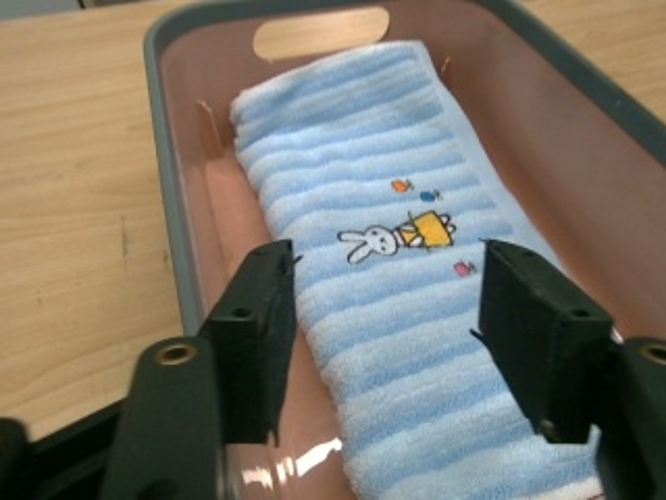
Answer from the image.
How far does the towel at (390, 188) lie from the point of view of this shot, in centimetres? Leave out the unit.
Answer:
24.3
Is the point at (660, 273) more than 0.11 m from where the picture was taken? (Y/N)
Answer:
Y
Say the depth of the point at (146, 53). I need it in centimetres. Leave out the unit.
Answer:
20.2
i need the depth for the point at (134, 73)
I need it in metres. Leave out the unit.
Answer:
0.343
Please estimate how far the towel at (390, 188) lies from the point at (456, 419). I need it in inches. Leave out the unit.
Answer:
4.8
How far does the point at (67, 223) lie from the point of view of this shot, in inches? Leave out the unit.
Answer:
10.1
